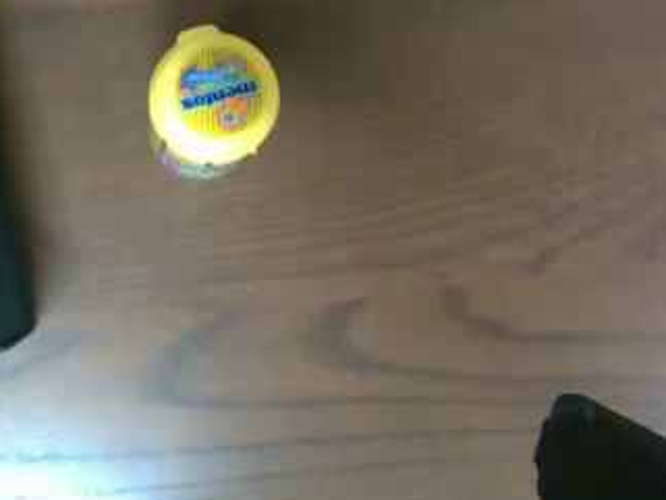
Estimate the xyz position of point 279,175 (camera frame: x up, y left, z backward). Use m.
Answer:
(0.042, 0.031, -0.378)

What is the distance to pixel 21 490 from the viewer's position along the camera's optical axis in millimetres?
337

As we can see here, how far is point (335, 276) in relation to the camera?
385 millimetres

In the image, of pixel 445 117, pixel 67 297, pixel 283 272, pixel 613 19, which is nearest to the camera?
pixel 67 297

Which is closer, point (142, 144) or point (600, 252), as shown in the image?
point (142, 144)

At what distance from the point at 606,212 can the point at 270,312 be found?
0.209 metres

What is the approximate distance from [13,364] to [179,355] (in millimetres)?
88

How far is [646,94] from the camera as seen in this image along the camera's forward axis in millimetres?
440

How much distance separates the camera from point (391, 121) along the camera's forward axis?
0.397 meters

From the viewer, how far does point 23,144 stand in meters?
0.339

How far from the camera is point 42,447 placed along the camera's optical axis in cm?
34.0

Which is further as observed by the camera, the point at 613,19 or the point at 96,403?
the point at 613,19

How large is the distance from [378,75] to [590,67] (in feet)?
0.432

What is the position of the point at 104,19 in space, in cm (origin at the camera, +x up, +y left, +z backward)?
(12.8, 12.7, -35.3)

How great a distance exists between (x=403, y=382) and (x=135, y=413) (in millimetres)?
149

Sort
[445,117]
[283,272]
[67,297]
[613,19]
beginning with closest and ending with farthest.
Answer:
[67,297]
[283,272]
[445,117]
[613,19]

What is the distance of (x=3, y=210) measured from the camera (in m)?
0.326

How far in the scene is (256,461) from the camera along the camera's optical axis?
1.218 ft

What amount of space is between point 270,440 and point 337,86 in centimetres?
20.1

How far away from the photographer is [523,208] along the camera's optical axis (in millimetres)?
417

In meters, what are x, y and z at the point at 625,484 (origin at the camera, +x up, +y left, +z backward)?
(-0.026, -0.032, -0.084)

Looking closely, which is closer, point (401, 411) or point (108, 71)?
point (108, 71)

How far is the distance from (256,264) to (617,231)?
0.216m
